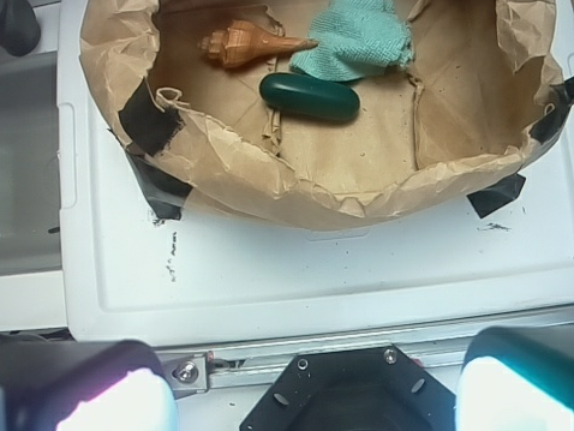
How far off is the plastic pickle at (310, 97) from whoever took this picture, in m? 0.277 meters
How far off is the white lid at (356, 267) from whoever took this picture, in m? 0.283 meters
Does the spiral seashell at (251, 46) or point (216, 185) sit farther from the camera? the spiral seashell at (251, 46)
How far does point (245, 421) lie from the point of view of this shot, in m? 0.256 meters
